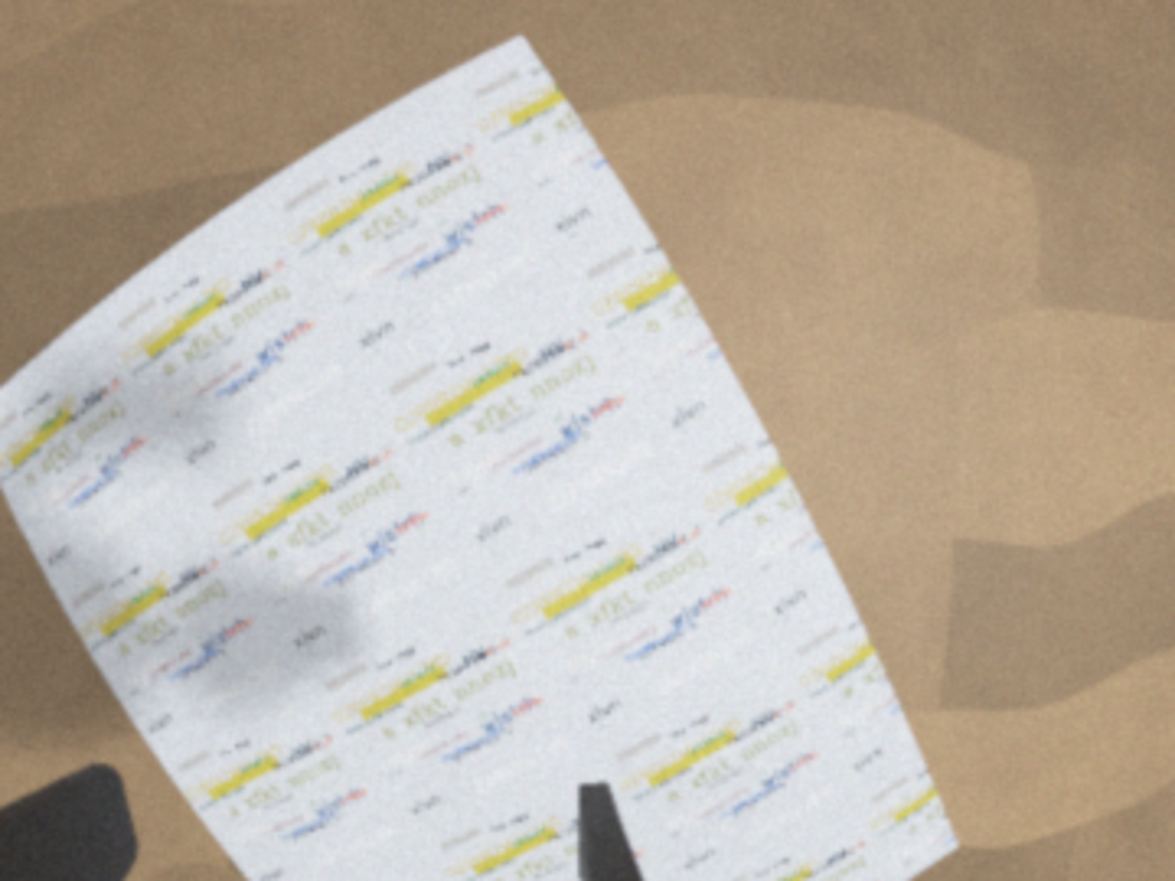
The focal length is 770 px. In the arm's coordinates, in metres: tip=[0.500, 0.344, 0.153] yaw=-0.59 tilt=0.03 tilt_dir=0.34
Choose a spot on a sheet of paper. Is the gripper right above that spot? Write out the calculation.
Sheet of paper: pixel (461, 575)
Going straight down, the gripper lands at: (436, 613)
Gap right in the image ≈ 0.008 m
Gap up in the image ≈ 0.010 m
Image right, in the arm's axes = (cos(yaw), sin(yaw)) = (cos(-0.59), sin(-0.59)) = (0.831, -0.556)
Image up, in the arm's axes = (-sin(yaw), cos(yaw)) = (0.556, 0.831)
Move = gap right × image right + gap up × image up = 0.008 × (0.831, -0.556) + 0.010 × (0.556, 0.831) = (0.012, 0.004) m
Goal = tip + move = (0.500, 0.344) + (0.012, 0.004) = (0.512, 0.348) m
Length of the move = √(0.012² + 0.004²) = 0.013 m
Lined up (within 0.02 m)? 0.013 < 0.02, so yes
